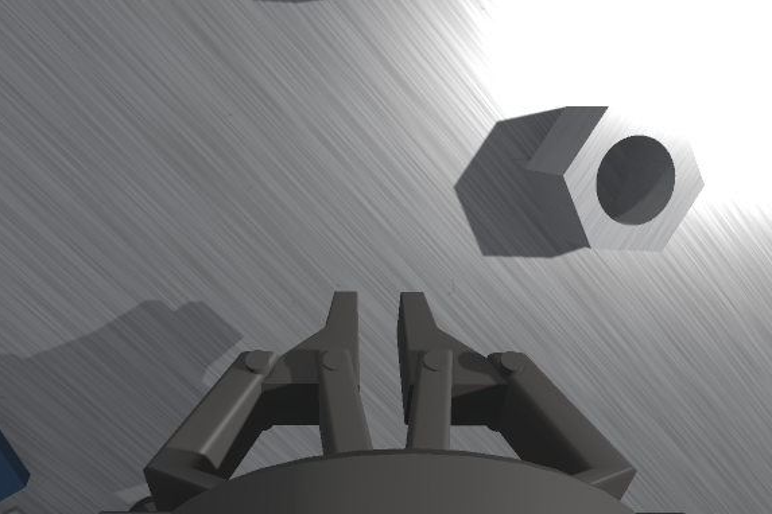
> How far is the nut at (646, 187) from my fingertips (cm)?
9.5 cm
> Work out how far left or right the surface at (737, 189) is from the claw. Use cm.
Right by 11.9 cm
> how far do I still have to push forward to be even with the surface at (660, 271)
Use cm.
4.6 cm
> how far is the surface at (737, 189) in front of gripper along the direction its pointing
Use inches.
2.6 in
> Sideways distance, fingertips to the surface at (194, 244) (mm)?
Left by 47 mm
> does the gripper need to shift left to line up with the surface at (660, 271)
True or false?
False
